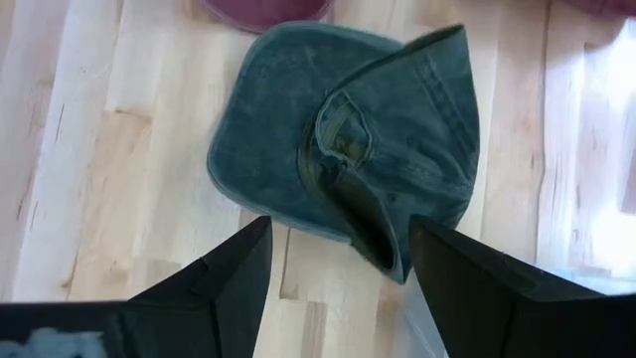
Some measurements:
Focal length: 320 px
Is the robot's tool lined up with the hat at pixel column 343, row 154, allowing 47 mm of error? Yes or no?
Yes
How far forward, along the gripper's axis, is the hat at pixel column 343, row 154 from the tips of the jaws? Tell me briefly.
The hat at pixel column 343, row 154: 181 mm.
